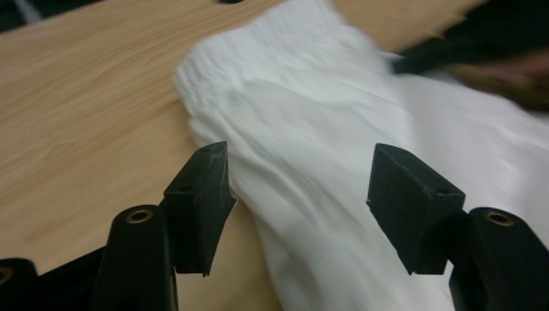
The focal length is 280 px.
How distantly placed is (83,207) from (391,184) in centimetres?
19.1

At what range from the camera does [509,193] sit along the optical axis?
0.616ft

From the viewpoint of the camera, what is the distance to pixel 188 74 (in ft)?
0.777

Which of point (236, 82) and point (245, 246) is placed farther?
point (236, 82)

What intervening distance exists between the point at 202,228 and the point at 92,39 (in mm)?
317

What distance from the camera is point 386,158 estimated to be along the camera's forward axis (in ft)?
0.298

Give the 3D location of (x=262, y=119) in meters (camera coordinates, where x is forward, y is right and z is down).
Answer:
(0.210, -0.009, -0.027)

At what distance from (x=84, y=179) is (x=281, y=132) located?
5.62 inches

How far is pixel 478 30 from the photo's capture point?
0.231 metres

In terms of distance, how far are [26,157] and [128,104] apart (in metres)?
0.082

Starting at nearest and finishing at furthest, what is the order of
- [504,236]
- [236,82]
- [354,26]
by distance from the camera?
[504,236]
[236,82]
[354,26]

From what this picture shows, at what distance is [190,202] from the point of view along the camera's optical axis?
0.070 meters

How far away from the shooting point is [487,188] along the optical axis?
0.190 metres

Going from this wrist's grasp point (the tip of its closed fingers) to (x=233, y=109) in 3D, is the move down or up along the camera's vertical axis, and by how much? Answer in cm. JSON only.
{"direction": "up", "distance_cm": 4.3}

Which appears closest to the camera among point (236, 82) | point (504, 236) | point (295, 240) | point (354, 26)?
point (504, 236)

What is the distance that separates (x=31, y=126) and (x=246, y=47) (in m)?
0.189

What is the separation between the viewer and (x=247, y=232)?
0.177 m

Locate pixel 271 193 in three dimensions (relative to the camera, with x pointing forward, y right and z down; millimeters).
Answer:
(183, -2, 25)

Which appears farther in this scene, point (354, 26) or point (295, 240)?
point (354, 26)

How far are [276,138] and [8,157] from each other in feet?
0.655

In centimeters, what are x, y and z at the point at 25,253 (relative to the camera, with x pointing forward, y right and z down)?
(16.7, -14.9, 5.8)

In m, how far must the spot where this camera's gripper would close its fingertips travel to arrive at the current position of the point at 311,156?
0.080

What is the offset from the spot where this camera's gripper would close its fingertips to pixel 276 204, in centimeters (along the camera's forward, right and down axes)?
(6.5, -0.8, 2.3)

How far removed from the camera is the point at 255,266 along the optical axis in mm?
165

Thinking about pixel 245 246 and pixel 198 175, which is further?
pixel 245 246

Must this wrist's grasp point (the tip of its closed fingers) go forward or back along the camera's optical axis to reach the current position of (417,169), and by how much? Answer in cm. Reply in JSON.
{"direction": "back", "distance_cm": 3.2}

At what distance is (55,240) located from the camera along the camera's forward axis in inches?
6.76
